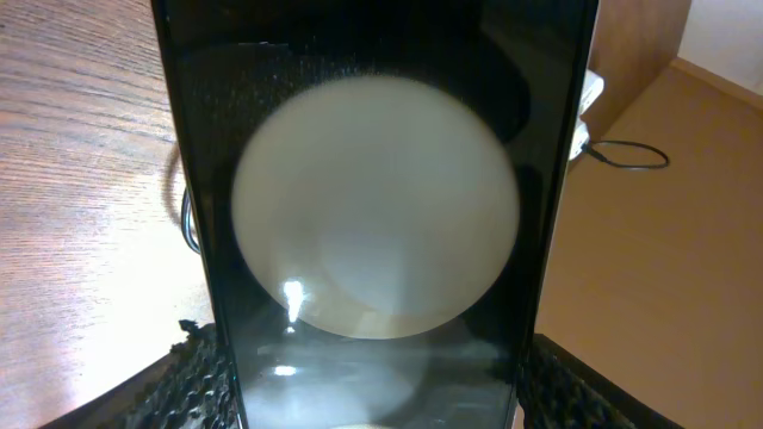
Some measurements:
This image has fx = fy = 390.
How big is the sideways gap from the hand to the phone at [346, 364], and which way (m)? 0.007m left.
